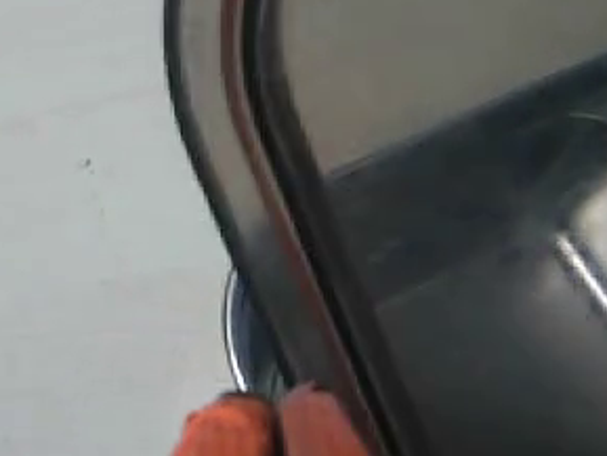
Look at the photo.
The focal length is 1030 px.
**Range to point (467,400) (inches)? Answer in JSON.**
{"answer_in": 11.0}

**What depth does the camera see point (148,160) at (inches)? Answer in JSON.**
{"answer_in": 11.9}

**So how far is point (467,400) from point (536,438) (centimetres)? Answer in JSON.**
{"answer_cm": 2.0}

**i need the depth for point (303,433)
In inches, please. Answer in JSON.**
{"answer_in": 4.1}

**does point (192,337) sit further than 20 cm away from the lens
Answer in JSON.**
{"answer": true}

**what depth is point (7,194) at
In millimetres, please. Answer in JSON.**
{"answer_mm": 293}

